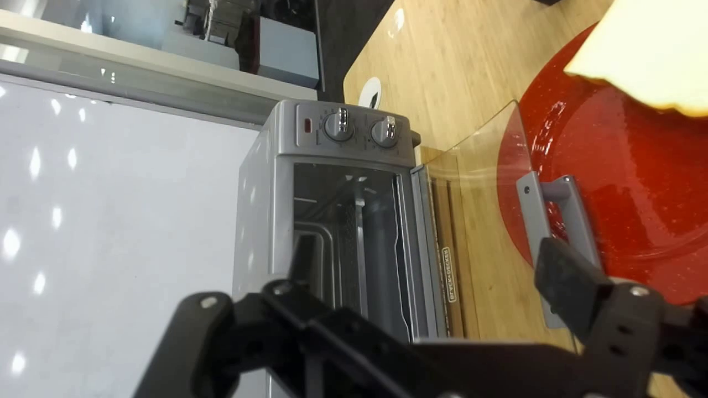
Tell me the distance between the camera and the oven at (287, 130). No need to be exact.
498 mm.
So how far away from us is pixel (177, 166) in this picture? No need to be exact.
915 mm from the camera.
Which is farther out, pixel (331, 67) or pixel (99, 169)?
Pixel (331, 67), by depth.
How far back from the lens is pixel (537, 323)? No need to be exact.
Estimated at 418 mm.
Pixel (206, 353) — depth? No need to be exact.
Estimated at 90 mm.
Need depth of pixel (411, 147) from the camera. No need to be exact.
I'd say 550 mm.
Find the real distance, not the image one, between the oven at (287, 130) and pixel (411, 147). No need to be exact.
Just about 168 mm.
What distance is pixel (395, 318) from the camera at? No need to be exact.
Close to 498 mm.
